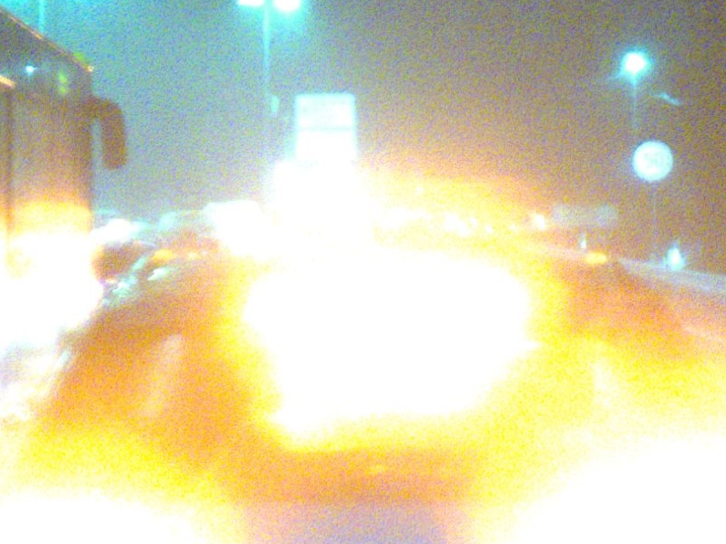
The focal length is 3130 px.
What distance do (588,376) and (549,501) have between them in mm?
266

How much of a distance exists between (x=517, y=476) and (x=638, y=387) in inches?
11.4

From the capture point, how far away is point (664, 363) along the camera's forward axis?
576cm

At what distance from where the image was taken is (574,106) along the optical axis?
5.36 metres

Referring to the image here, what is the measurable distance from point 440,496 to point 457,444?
139 millimetres

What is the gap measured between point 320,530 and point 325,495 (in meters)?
0.07

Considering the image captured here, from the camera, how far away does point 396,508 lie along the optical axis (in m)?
5.47

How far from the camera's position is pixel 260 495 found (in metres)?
5.56

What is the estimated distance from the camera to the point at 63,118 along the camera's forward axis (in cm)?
2039

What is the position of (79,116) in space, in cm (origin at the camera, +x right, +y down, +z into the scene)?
(-193, -105, 2132)

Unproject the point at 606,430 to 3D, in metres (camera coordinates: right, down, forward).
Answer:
(0.42, 0.27, 5.41)

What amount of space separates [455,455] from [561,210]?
1.55 feet

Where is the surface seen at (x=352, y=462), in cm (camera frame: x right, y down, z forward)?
(-2, 34, 555)

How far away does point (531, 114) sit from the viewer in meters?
5.37

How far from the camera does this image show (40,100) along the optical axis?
18646 millimetres

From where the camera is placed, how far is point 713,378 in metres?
5.79

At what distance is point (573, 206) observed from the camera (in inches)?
208
